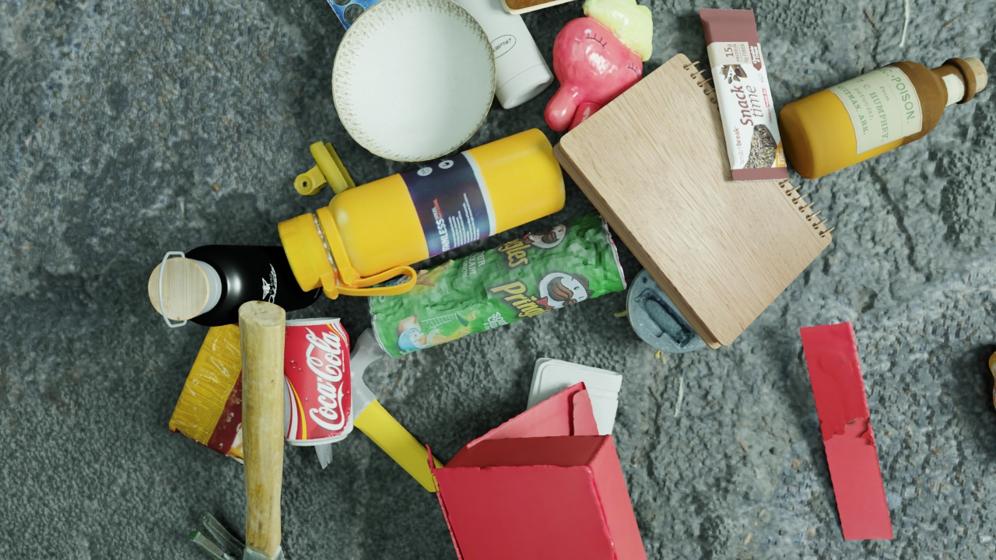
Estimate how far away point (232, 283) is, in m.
0.54
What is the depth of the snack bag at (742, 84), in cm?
61.2
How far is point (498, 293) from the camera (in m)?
0.59
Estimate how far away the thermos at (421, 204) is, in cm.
59.7
